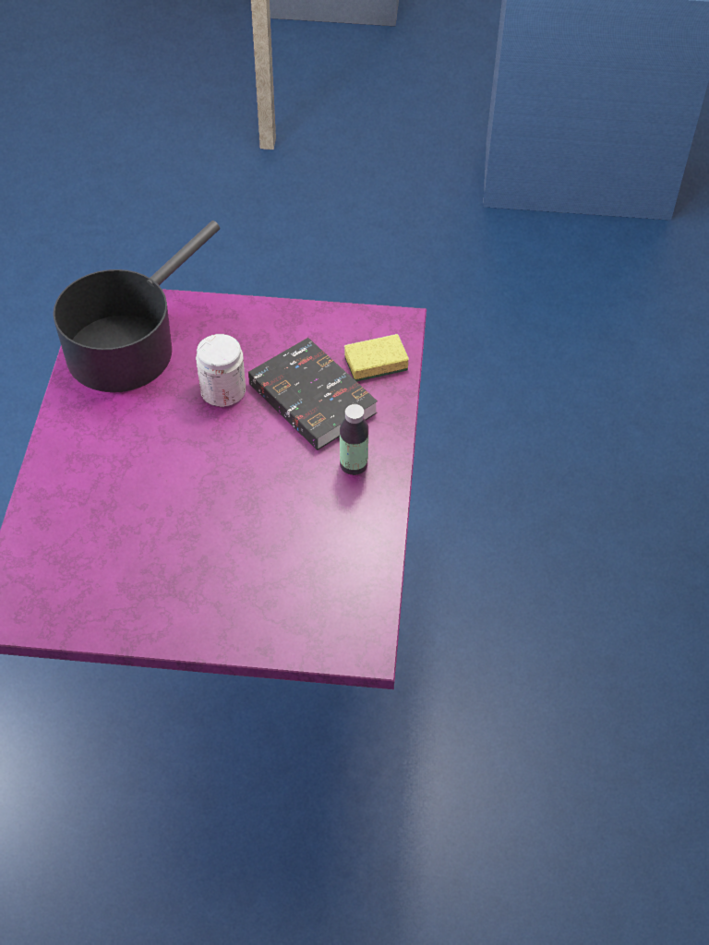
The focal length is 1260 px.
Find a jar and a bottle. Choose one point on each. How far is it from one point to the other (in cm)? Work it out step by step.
Jar: at (221, 370), depth ~ 217.1 cm
Bottle: at (354, 441), depth ~ 208.2 cm
Gap across the image ~ 26.0 cm
Depth gap = 217.1 - 208.2 = 8.9 cm
Straight-line distance = sqrt(gap across the image**2 + depth gap**2) = sqrt(26.0**2 + 8.9**2) = 27.5 cm
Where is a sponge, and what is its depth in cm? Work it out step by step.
Position in the image: (376, 357)
Edge pixels: (347, 364), (404, 351)
Apparent span = sqrt((404 - 347)**2 + (364 - 351)**2) = 58 px
Real span ~ 10.8 cm
Distance from the camera = focal length * real span / apparent span = 1260 * 10.8 / 58 = 234.6 cm
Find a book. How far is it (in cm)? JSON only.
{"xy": [310, 391], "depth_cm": 222.5}
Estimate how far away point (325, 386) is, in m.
2.23
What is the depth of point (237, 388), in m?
2.22
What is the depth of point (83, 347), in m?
2.18
